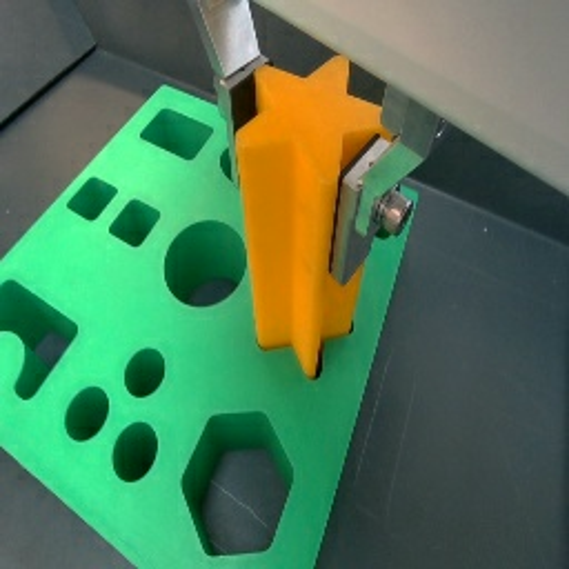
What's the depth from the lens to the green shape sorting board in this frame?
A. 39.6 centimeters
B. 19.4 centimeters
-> B.
